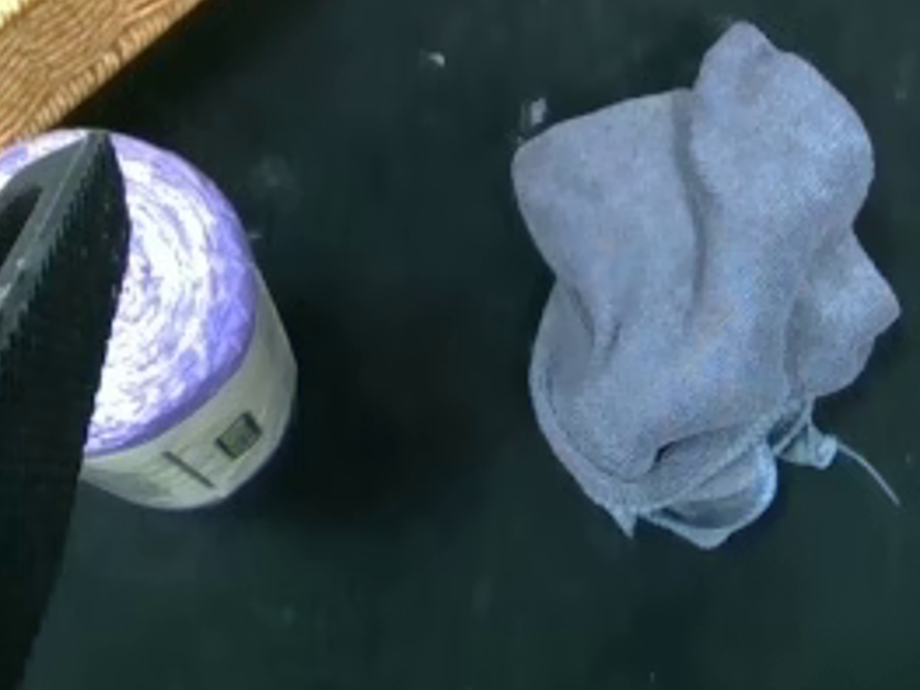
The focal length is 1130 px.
What is the true 3D distance from the grey cloth seen at (694, 190) to the purple roll seen at (197, 376), in m? No need to be exact. Leave out the unit. 0.14
For a two-finger grasp, how wide is the grey cloth seen at (694, 190), in m? No need to be exact. Leave out the unit. 0.10
From the camera's point of view, is the purple roll or the grey cloth seen at (694, 190) farther away? grey cloth
